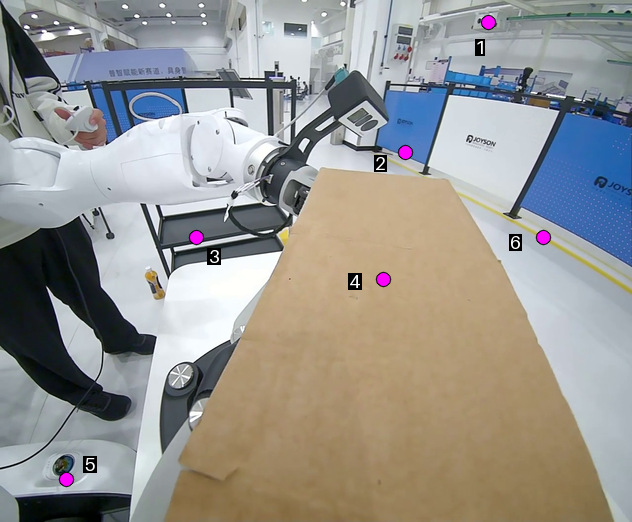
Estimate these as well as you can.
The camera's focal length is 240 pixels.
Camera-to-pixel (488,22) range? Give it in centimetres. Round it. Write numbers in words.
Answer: Three hundred sixty-five centimetres
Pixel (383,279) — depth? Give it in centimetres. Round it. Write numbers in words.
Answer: Seven centimetres
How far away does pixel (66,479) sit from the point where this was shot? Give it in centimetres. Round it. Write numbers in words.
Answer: Fifty centimetres
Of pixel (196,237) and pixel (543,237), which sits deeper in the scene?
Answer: Pixel (543,237)
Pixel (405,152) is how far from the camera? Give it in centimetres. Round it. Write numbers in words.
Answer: Three hundred sixty-six centimetres
